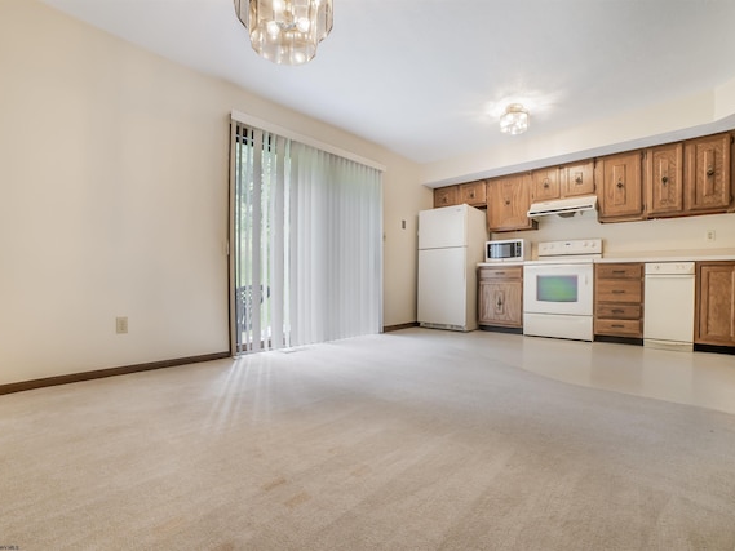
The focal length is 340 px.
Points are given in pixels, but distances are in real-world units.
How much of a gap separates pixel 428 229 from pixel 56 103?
408 cm

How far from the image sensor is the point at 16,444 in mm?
1475

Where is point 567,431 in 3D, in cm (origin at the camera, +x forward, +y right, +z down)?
(155, 94, 73)

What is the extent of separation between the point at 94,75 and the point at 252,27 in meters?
1.49

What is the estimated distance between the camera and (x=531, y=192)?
14.8 feet

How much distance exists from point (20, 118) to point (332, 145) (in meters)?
2.61

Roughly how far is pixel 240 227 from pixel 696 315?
451 centimetres

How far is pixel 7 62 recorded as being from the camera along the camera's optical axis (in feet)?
7.03

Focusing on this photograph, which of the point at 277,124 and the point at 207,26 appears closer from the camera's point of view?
the point at 207,26

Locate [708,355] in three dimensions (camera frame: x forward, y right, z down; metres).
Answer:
(3.10, 3.24, 0.76)

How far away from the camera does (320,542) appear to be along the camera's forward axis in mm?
905

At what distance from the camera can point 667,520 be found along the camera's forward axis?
96 cm

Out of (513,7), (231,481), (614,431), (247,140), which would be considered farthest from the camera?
(247,140)

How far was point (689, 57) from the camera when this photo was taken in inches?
102

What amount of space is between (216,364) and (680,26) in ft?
14.0

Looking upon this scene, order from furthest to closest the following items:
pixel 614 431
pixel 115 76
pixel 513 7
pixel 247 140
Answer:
pixel 247 140, pixel 115 76, pixel 513 7, pixel 614 431

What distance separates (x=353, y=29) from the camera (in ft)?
7.78

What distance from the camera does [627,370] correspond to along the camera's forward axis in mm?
2577

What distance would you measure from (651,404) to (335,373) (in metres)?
1.99

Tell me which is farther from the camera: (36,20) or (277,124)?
(277,124)

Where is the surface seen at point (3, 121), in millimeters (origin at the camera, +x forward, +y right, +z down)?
(2128, -2241, -948)

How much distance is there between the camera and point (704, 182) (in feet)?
11.0

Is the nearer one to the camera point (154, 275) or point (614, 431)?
point (614, 431)
